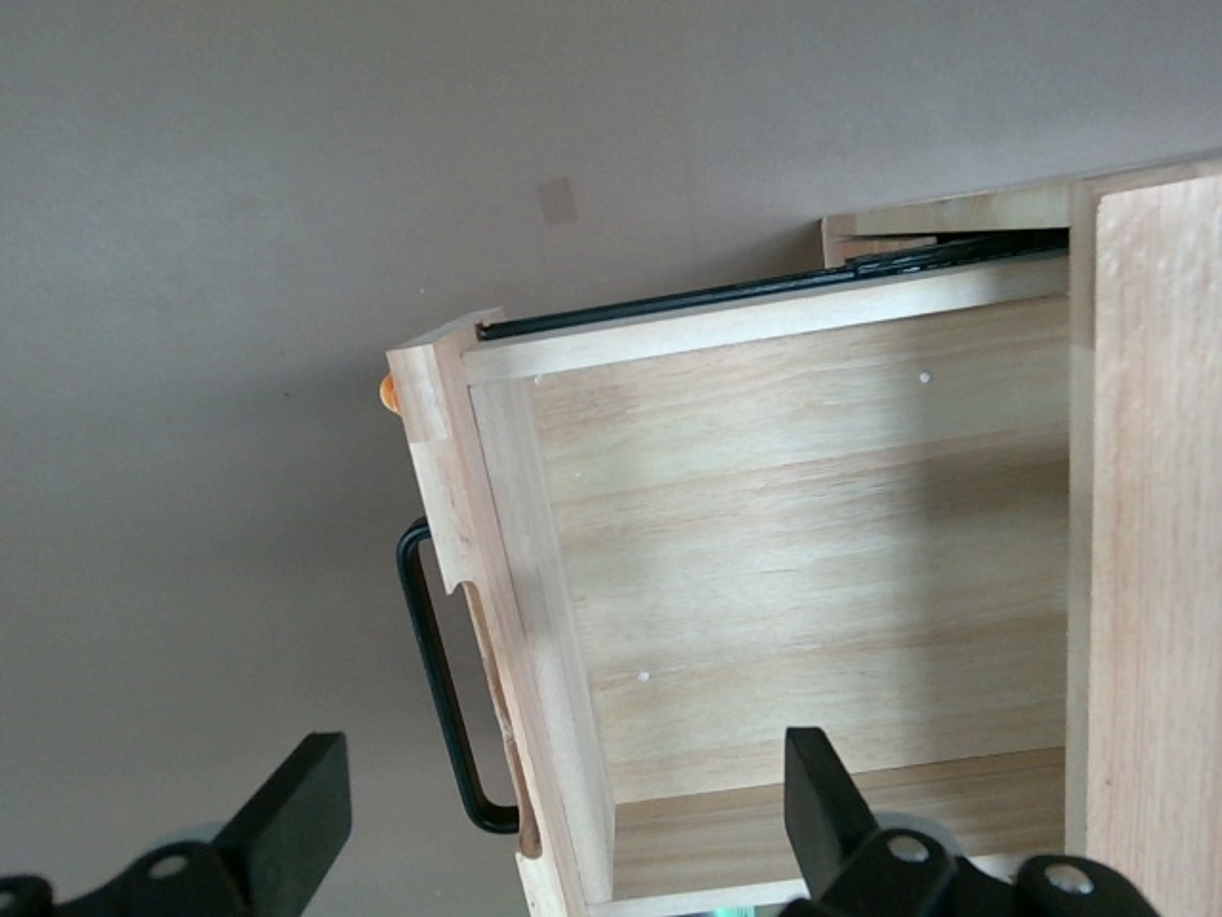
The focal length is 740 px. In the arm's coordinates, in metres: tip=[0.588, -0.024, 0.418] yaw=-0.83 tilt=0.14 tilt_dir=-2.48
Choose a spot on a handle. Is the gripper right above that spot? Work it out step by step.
Handle: at (499, 820)
Spot straight below the gripper: (594, 449)
Offset right in the image ≈ -0.049 m
Offset up in the image ≈ -0.172 m
Image right, in the arm's axes = (cos(yaw), sin(yaw)) = (cos(-0.83), sin(-0.83)) = (0.675, -0.738)
Image up, in the arm's axes = (-sin(yaw), cos(yaw)) = (0.738, 0.675)
Move = offset right · image right + offset up · image up = -0.049 · (0.675, -0.738) + (-0.172) · (0.738, 0.675) = (-0.160, -0.080) m
New position = tip + move = (0.588, -0.024) + (-0.160, -0.080) = (0.428, -0.104) m
Distance to move = √((-0.160)² + (-0.080)²) = 0.179 m
Lined up (within 0.02 m)? 0.179 ≥ 0.02, so no
